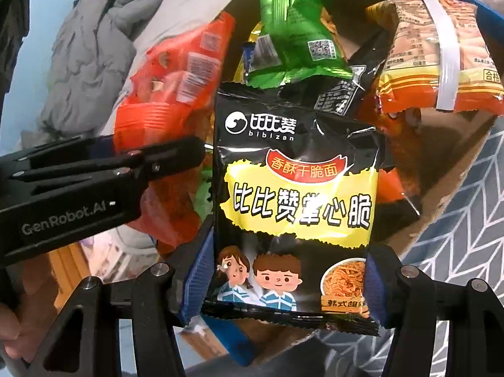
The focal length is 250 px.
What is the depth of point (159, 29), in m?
0.850
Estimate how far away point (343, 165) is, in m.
0.095
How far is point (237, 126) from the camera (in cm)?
10.4
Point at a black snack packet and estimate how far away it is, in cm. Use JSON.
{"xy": [297, 172], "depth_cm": 9.7}
